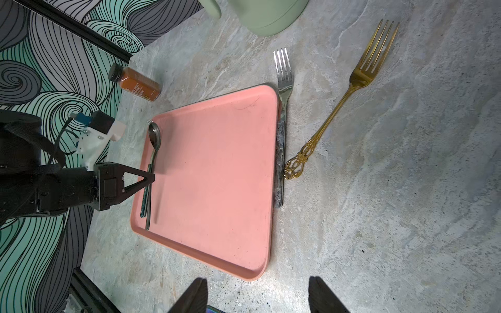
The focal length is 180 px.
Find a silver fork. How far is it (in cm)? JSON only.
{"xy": [282, 64], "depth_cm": 26.3}
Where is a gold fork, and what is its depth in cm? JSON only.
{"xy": [366, 71], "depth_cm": 20.5}
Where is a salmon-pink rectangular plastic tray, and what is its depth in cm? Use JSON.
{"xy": [214, 163], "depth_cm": 30.7}
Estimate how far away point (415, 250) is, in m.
0.170
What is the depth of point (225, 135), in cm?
30.1
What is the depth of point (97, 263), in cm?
52.4
